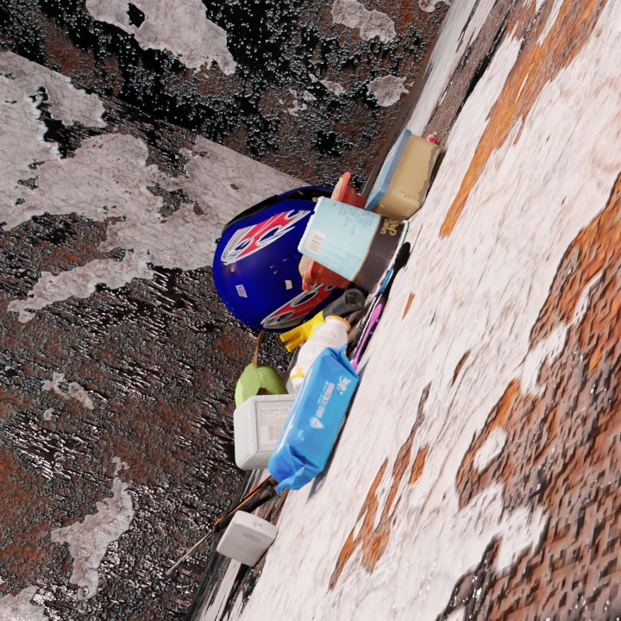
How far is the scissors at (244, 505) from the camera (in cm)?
113.0
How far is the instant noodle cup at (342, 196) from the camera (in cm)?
117.4
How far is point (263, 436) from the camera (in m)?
1.008
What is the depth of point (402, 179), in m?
0.994
